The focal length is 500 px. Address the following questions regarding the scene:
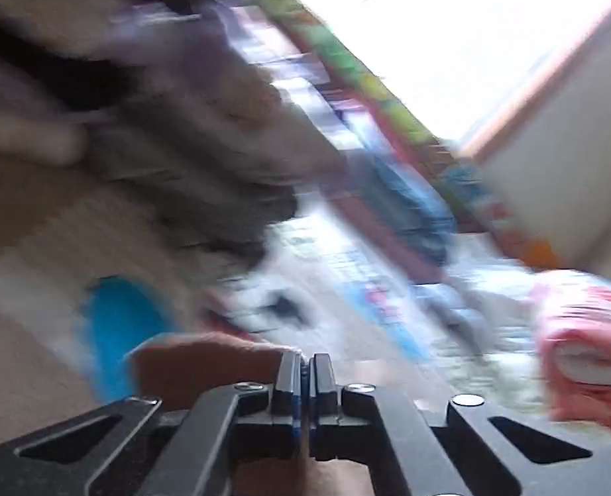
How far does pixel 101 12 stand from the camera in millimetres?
296

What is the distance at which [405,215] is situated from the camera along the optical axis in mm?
1415

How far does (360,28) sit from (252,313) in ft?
5.159

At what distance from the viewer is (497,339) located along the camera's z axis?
1367mm

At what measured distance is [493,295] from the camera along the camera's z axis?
1.433m

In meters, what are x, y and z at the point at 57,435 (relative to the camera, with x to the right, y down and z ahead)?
(-0.044, 0.033, 0.075)

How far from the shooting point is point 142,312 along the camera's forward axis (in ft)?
1.049

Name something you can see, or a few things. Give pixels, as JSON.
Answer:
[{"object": "pink garment", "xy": [209, 363]}]

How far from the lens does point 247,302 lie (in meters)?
0.466

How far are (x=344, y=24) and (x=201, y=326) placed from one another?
5.354 ft

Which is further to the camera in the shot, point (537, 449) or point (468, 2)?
point (468, 2)

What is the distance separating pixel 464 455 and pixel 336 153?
16.08 inches

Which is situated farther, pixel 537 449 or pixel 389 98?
pixel 389 98

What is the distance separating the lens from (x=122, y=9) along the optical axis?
309mm

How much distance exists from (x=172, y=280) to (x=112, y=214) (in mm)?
76

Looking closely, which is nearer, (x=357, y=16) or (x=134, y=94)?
(x=134, y=94)

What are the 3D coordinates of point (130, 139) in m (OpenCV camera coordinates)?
(-0.158, -0.098, 0.419)

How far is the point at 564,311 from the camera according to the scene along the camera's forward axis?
3.600ft
